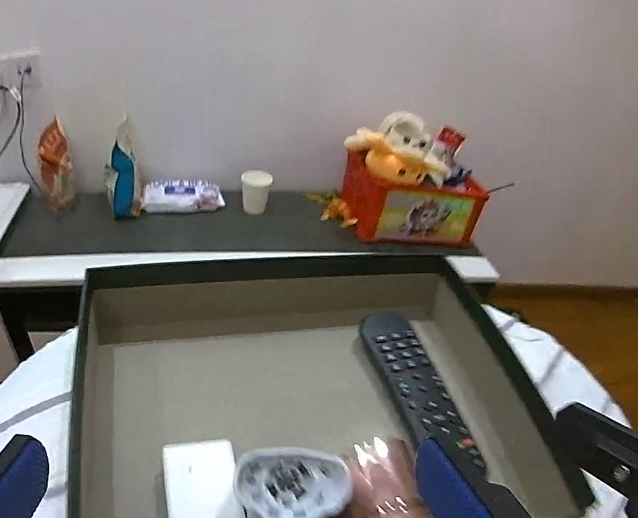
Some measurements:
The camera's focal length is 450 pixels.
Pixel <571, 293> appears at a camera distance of 183.5 cm.
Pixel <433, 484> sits 9.8 cm from the camera.
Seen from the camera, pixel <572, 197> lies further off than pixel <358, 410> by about 120.3 cm.
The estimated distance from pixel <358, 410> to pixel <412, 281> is 12.1 cm.
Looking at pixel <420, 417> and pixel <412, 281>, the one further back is pixel <412, 281>.
